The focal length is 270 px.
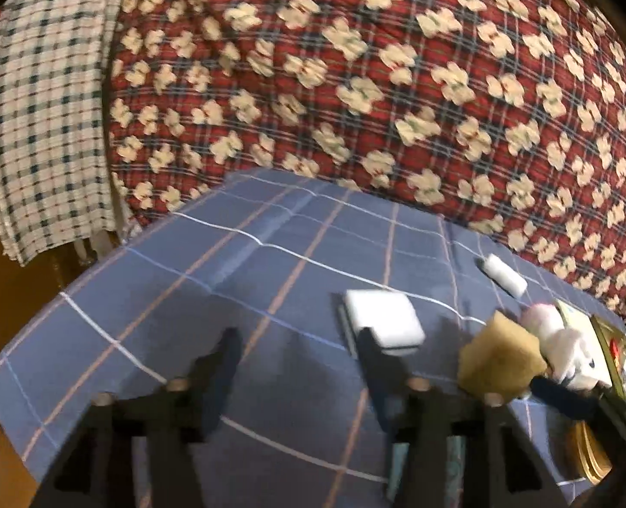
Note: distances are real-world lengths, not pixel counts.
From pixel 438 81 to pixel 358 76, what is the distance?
0.441 ft

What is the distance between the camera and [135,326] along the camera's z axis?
16.5cm

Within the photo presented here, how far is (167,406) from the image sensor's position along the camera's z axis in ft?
0.199

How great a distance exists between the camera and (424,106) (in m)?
0.361

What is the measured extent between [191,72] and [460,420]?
686 millimetres

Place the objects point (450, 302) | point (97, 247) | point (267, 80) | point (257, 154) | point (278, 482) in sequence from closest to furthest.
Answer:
1. point (278, 482)
2. point (450, 302)
3. point (267, 80)
4. point (257, 154)
5. point (97, 247)

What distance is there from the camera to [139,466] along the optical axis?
0.087m

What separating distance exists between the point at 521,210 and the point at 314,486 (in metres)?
0.556

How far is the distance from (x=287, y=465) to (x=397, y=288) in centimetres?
20.6

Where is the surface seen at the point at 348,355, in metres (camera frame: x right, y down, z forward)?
(0.028, 0.078, 0.191)

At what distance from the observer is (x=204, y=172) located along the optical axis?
22.31 inches

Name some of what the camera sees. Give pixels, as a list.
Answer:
- white plush toy [559, 338]

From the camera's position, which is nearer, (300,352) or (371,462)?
(371,462)

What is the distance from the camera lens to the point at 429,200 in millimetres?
458

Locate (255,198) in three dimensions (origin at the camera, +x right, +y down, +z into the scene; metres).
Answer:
(-0.086, -0.084, 0.386)

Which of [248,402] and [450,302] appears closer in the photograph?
[248,402]

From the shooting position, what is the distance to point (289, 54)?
1.201 feet

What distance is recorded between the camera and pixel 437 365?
0.194 meters
